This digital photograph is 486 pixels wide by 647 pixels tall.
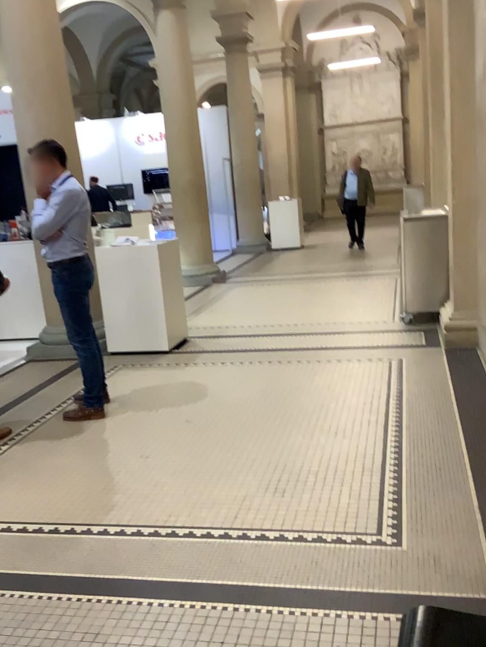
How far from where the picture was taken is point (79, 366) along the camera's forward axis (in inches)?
187

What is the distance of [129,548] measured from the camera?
9.64 ft

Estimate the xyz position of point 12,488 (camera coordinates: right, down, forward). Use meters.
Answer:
(-1.21, 0.87, 3.67)

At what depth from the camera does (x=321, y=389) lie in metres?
4.83

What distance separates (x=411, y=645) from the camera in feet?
4.95

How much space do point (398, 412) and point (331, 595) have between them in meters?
1.96

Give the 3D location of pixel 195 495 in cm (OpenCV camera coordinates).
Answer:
(-23, 84, 342)

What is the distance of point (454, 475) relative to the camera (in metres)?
3.40

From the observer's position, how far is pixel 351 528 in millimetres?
2966

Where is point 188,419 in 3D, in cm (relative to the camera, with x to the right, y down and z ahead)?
(-35, 62, 453)

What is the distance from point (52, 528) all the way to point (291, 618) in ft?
4.25

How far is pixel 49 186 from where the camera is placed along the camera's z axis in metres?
4.50

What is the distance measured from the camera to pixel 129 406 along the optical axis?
4908 millimetres

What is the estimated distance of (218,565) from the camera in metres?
2.76
